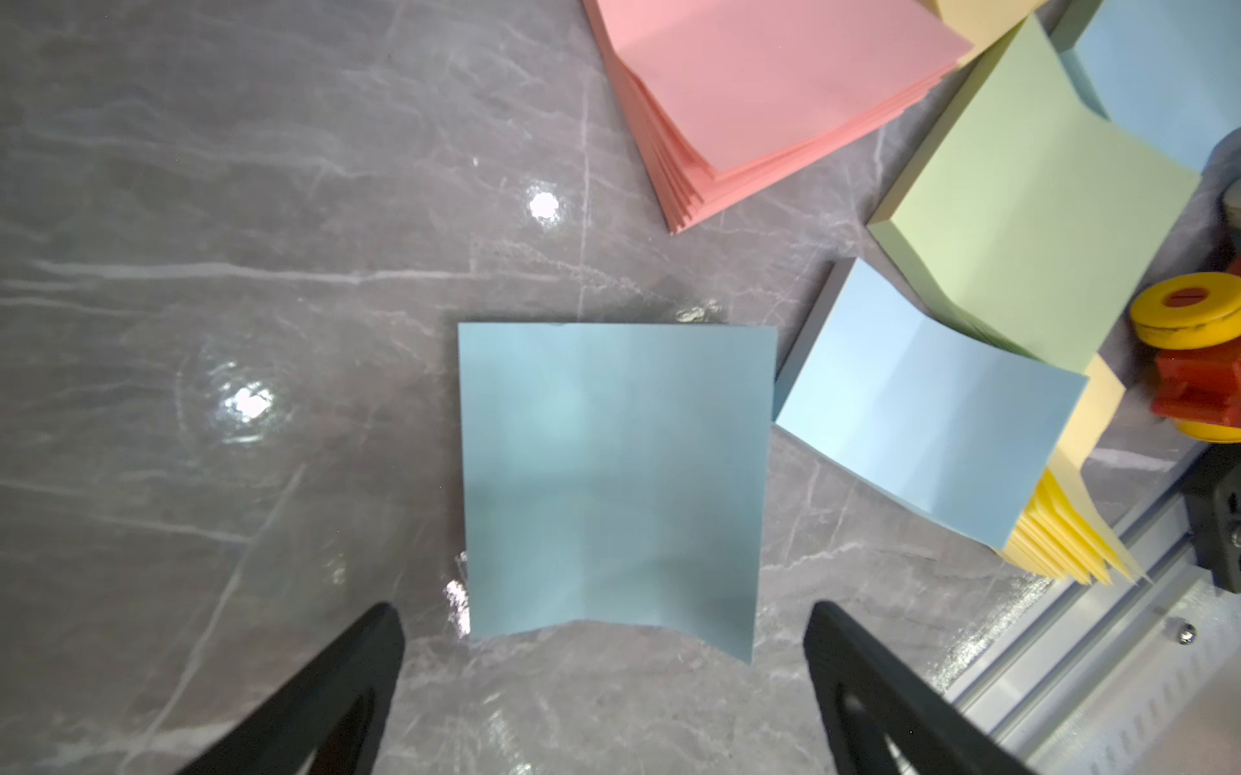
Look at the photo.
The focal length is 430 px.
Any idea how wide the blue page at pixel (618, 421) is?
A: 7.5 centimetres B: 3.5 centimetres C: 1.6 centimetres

A

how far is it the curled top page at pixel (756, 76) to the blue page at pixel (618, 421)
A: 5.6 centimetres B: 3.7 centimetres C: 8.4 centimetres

C

